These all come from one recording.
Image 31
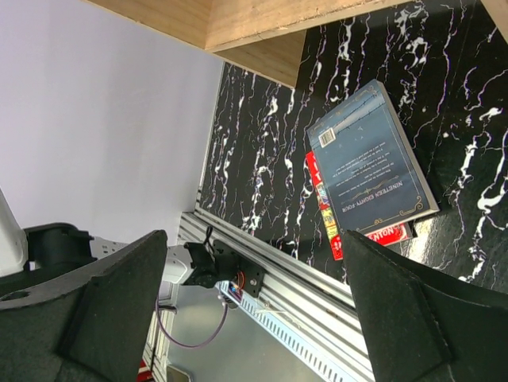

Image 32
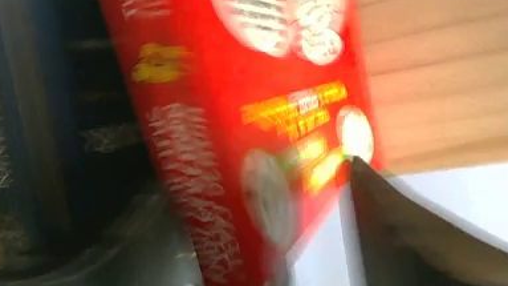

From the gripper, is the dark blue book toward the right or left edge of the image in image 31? right
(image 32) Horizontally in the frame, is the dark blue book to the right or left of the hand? left
